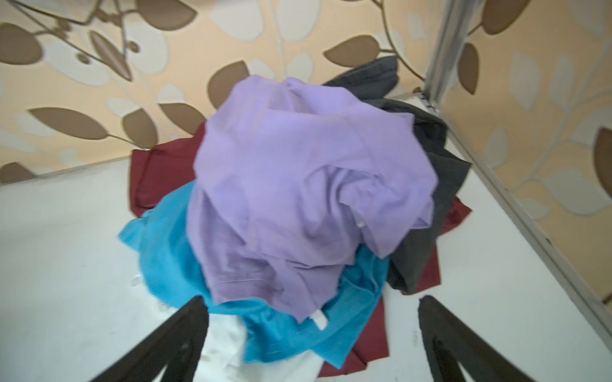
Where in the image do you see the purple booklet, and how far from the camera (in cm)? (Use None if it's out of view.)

None

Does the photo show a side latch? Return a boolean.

false

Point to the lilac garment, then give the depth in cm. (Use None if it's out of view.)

column 298, row 185, 17.5 cm

